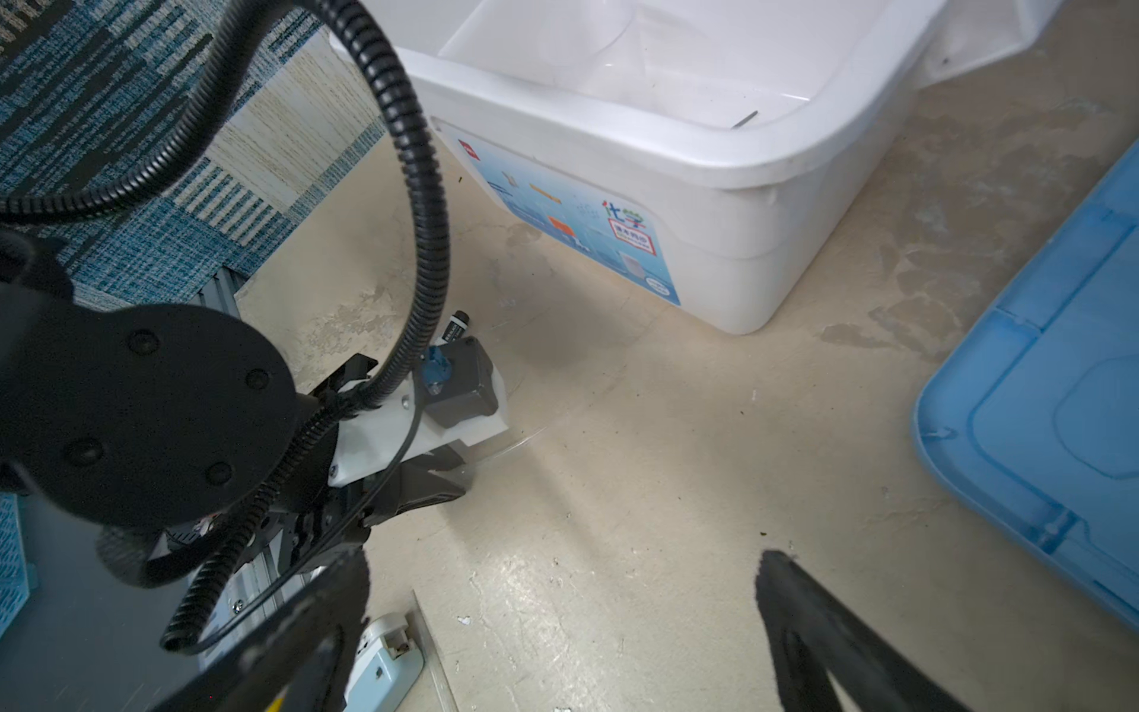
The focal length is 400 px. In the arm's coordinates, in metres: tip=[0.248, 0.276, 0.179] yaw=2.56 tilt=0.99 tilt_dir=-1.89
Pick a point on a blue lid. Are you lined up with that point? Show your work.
Blue lid: at (1026, 411)
Where the gripper would land if lowered vertically: (664, 573)
Gap right in the picture ≈ 0.183 m
Gap up in the picture ≈ 0.064 m
Picture right, in the arm's axes = (cos(yaw), sin(yaw)) = (cos(2.56), sin(2.56)) = (-0.836, 0.549)
Picture up, in the arm's axes = (-sin(yaw), cos(yaw)) = (-0.549, -0.836)
Move = gap right · picture right + gap up · picture up = 0.183 · (-0.836, 0.549) + 0.064 · (-0.549, -0.836) = (-0.188, 0.047) m
Goal = tip + move = (0.248, 0.276) + (-0.188, 0.047) = (0.060, 0.323) m
Distance to move = √((-0.188)² + 0.047²) = 0.194 m
Lined up (within 0.02 m)? 0.194 ≥ 0.02, so no
